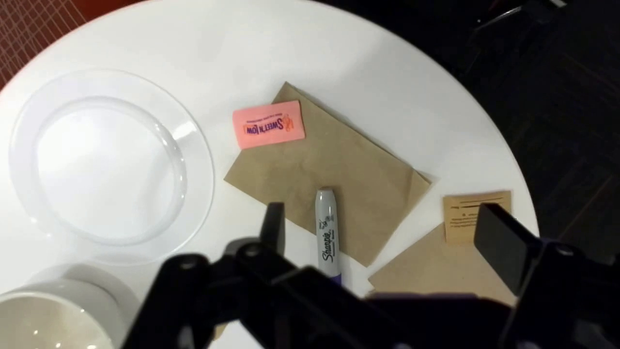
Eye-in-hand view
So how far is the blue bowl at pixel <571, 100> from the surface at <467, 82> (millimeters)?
I'd need a view that shows the blue bowl, and this one doesn't.

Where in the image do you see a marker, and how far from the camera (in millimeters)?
<328, 233>, 334 mm

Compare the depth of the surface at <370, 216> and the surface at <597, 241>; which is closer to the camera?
The surface at <370, 216>

